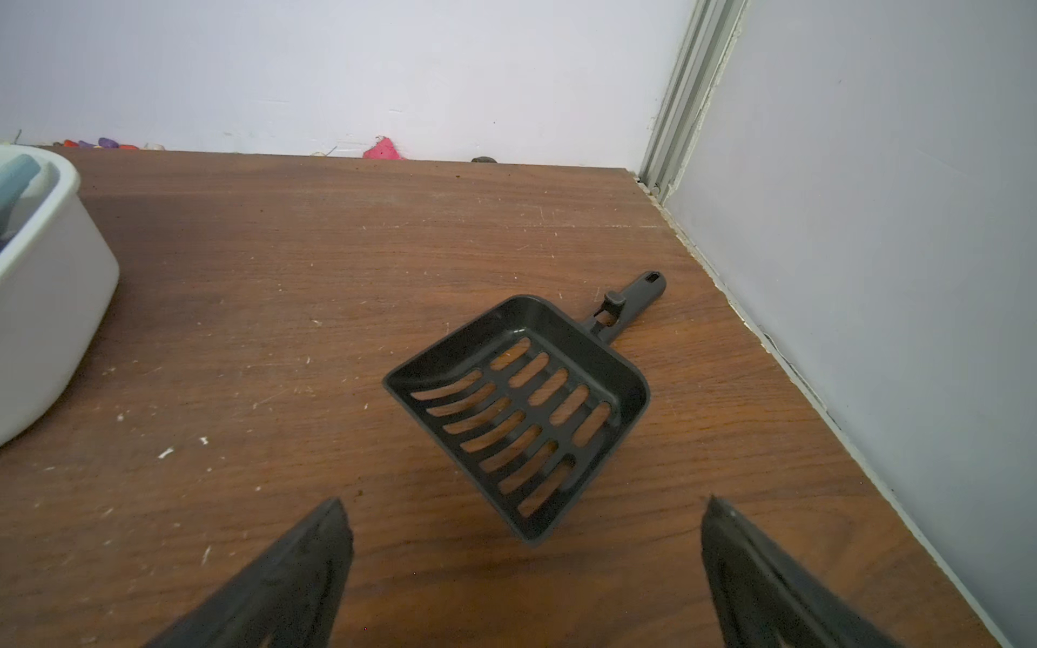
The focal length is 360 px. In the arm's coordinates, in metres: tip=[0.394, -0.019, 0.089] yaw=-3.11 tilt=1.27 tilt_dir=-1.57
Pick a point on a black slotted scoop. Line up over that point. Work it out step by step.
Black slotted scoop: at (524, 395)
Spot straight below the gripper: (499, 595)
Error right in the image ≈ 0.009 m
Error up in the image ≈ 0.089 m
Image right, in the arm's axes = (cos(yaw), sin(yaw)) = (cos(-3.11), sin(-3.11)) = (-1.000, -0.032)
Image up, in the arm's axes = (-sin(yaw), cos(yaw)) = (0.032, -1.000)
Move = error right · image right + error up · image up = 0.009 · (-1.000, -0.032) + 0.089 · (0.032, -1.000) = (-0.006, -0.089) m
Goal = tip + move = (0.394, -0.019) + (-0.006, -0.089) = (0.388, -0.108) m
Length of the move = √((-0.006)² + (-0.089)²) = 0.089 m
Lined up already (within 0.02 m)? 0.089 ≥ 0.02, so no
